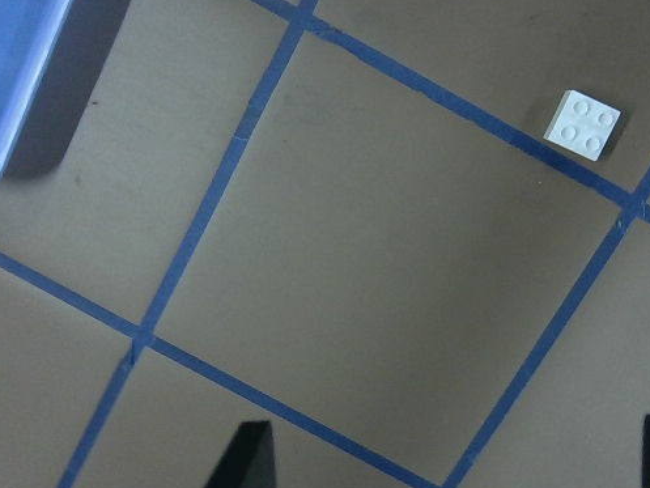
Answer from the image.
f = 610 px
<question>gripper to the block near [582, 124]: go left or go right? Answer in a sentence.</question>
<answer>To grasp the block near [582, 124], the jaws have to slide right.</answer>
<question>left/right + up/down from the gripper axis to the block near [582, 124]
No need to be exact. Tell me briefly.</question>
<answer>Move the gripper 9 cm right and 9 cm up.</answer>
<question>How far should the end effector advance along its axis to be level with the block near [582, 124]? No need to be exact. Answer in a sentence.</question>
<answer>In the pointing direction, the distance still to close between the jaws and the block near [582, 124] is 21 cm.</answer>
